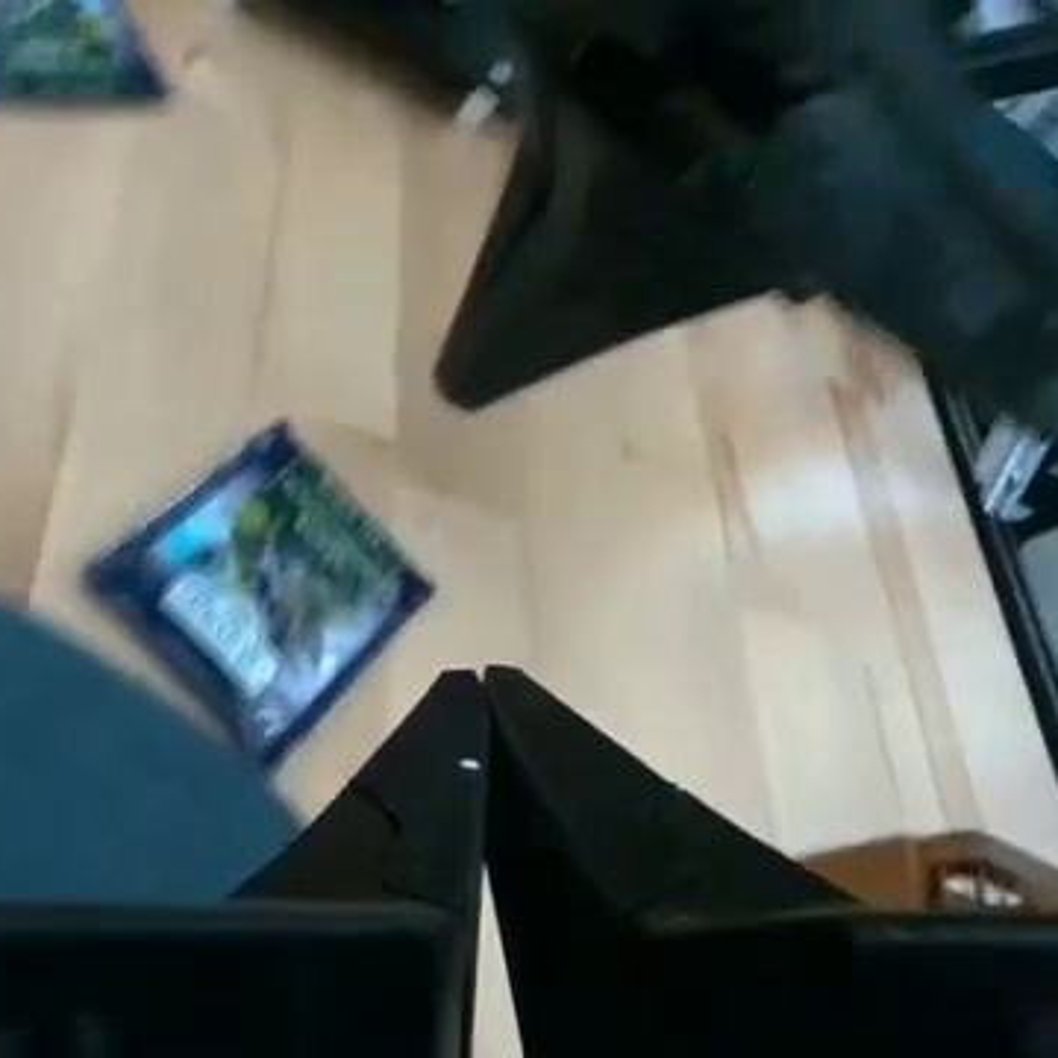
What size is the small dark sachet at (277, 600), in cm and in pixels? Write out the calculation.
Physical size ≈ 6.3 cm
Edges: (181, 501), (350, 677)
Apparent size = √((350 - 181)² + (677 - 501)²) = 244 px
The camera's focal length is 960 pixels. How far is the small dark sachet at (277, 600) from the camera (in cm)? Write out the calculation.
Distance = focal length × physical size / apparent size = 960 × 6.3 / 244 = 24.8 cm
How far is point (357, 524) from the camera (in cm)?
26.9
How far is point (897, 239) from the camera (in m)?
0.125
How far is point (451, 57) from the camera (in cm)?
37.2
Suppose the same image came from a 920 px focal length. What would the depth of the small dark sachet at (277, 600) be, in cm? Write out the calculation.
Distance = focal length × physical size / apparent size = 920 × 6.3 / 244 = 23.8 cm
